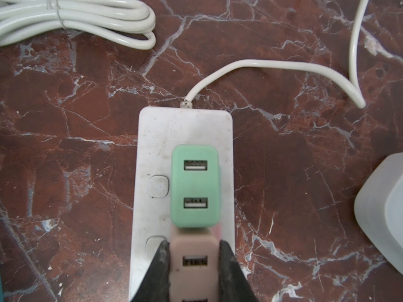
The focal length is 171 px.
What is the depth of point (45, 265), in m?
0.143
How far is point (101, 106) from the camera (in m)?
0.167
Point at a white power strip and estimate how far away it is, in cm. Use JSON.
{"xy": [184, 125], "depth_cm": 13.9}
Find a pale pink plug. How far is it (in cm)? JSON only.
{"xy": [193, 264], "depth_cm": 7.6}
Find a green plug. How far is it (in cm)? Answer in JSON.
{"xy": [193, 186], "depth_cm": 8.8}
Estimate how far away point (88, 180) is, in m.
0.156
